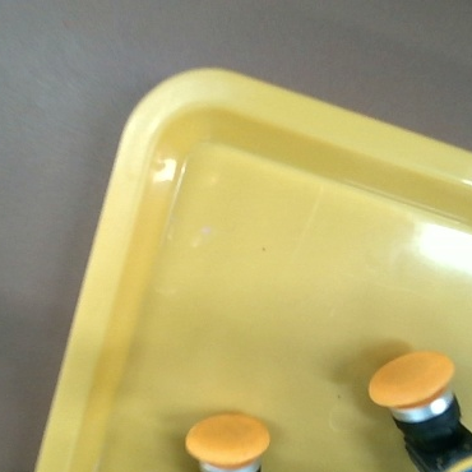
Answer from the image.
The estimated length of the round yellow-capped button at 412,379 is 4 cm.
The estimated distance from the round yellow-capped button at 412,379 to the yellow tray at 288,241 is 9 cm.
